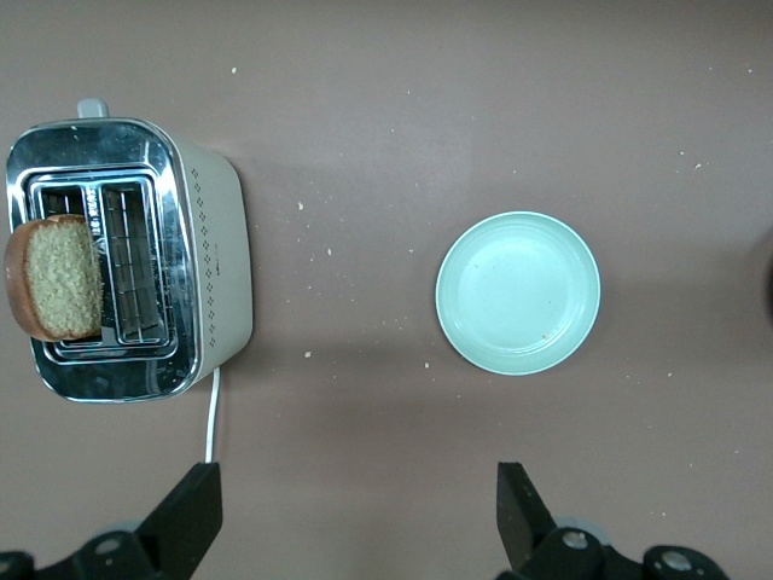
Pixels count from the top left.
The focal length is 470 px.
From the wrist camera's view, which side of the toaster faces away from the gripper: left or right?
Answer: Left.
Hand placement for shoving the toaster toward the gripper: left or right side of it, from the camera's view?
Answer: Left.
